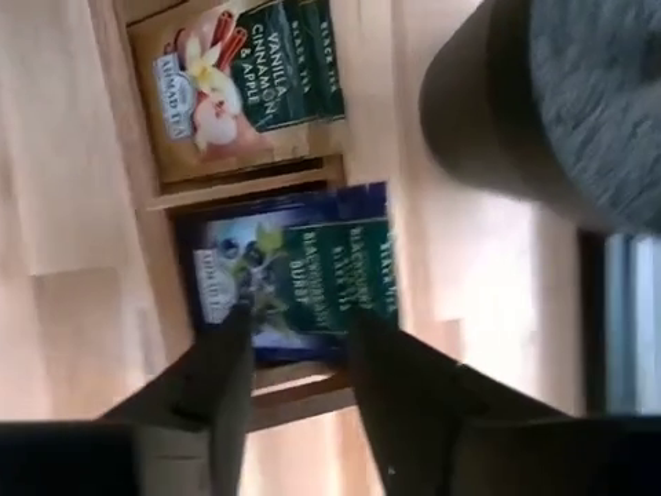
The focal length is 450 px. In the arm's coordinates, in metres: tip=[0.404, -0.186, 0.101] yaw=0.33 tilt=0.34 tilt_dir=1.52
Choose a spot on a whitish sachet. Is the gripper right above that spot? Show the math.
Whitish sachet: at (244, 83)
Going straight down, the gripper lands at: (270, 289)
Gap right in the image ≈ -0.011 m
Gap up in the image ≈ 0.077 m
Image right, in the arm's axes = (cos(yaw), sin(yaw)) = (cos(0.33), sin(0.33)) = (0.946, 0.324)
Image up, in the arm's axes = (-sin(yaw), cos(yaw)) = (-0.324, 0.946)
Move = gap right × image right + gap up × image up = -0.011 × (0.946, 0.324) + 0.077 × (-0.324, 0.946) = (-0.035, 0.069) m
Goal = tip + move = (0.404, -0.186) + (-0.035, 0.069) = (0.369, -0.117) m
Distance to move = √((-0.035)² + 0.069²) = 0.077 m
Lined up (within 0.02 m)? 0.077 ≥ 0.02, so no
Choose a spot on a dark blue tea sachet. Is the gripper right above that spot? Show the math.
Dark blue tea sachet: at (298, 277)
Going straight down, the gripper lands at: (270, 289)
Gap right in the image ≈ 0.010 m
Gap up in the image ≈ 0.005 m
Image right, in the arm's axes = (cos(yaw), sin(yaw)) = (cos(0.33), sin(0.33)) = (0.946, 0.324)
Image up, in the arm's axes = (-sin(yaw), cos(yaw)) = (-0.324, 0.946)
Move = gap right × image right + gap up × image up = 0.010 × (0.946, 0.324) + 0.005 × (-0.324, 0.946) = (0.008, 0.008) m
Goal = tip + move = (0.404, -0.186) + (0.008, 0.008) = (0.412, -0.178) m
Distance to move = √(0.008² + 0.008²) = 0.011 m
Lined up (within 0.02 m)? 0.011 < 0.02, so yes
